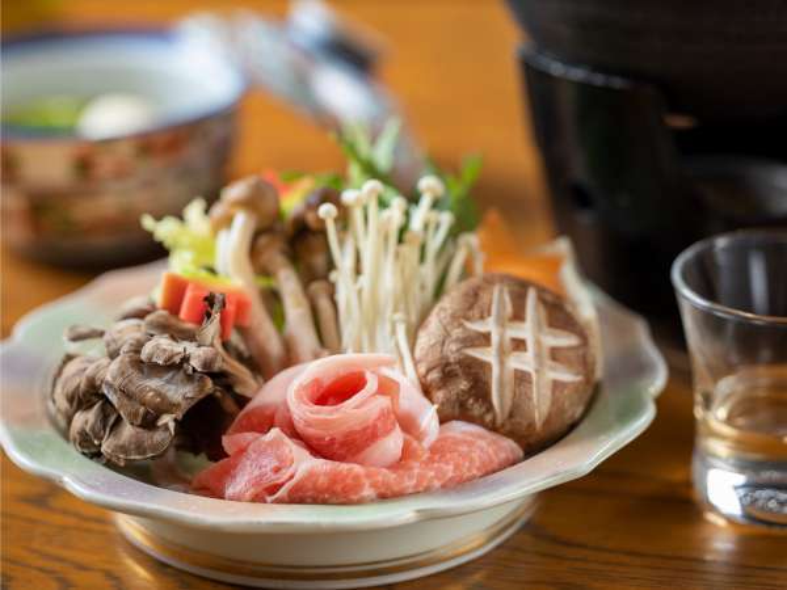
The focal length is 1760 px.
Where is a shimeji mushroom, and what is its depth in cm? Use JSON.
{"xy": [236, 260], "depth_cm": 58.9}
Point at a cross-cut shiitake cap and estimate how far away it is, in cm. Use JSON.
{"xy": [475, 373], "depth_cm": 54.2}
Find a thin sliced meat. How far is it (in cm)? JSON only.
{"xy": [354, 480], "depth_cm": 51.0}
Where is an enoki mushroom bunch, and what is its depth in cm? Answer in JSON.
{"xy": [392, 265], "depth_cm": 58.2}
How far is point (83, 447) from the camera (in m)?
0.535
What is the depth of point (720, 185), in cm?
66.8
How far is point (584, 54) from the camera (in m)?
0.636
